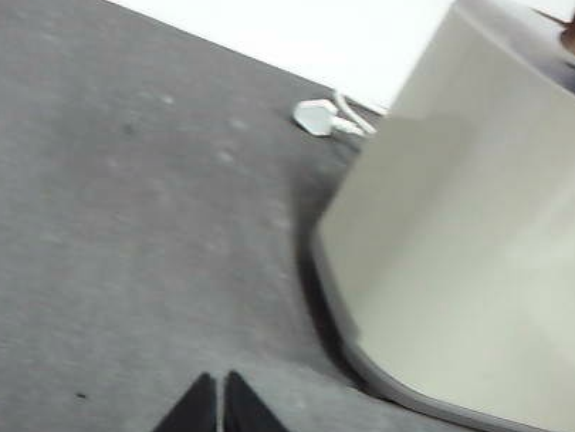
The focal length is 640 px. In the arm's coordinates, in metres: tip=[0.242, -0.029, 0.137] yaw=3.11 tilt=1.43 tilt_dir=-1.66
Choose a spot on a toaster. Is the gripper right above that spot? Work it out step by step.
Toaster: at (489, 235)
Where the gripper would land: below the picture
Gap right in the picture ≈ 0.121 m
Gap up in the picture ≈ 0.145 m
Picture right, in the arm's axes = (cos(yaw), sin(yaw)) = (cos(3.11), sin(3.11)) = (-1.000, 0.032)
Picture up, in the arm's axes = (-sin(yaw), cos(yaw)) = (-0.032, -1.000)
Move = gap right × picture right + gap up × picture up = 0.121 × (-1.000, 0.032) + 0.145 × (-0.032, -1.000) = (-0.126, -0.141) m
Goal = tip + move = (0.242, -0.029) + (-0.126, -0.141) = (0.116, -0.170) m
Length of the move = √((-0.126)² + (-0.141)²) = 0.189 m
Lined up (within 0.02 m)? 0.189 ≥ 0.02, so no
